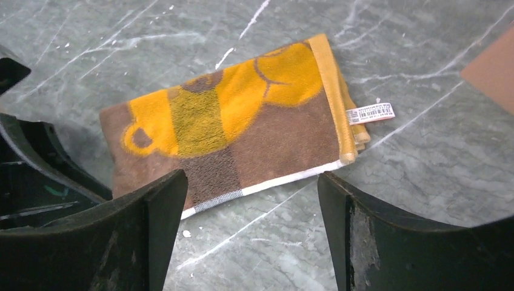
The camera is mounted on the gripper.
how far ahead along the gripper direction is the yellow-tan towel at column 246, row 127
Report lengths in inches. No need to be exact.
3 in
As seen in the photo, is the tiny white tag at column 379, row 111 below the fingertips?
no
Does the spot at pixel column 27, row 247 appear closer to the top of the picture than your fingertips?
no
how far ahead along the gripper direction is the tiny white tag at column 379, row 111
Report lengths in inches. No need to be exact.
4 in
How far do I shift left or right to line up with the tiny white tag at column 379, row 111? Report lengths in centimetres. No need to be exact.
11 cm to the right
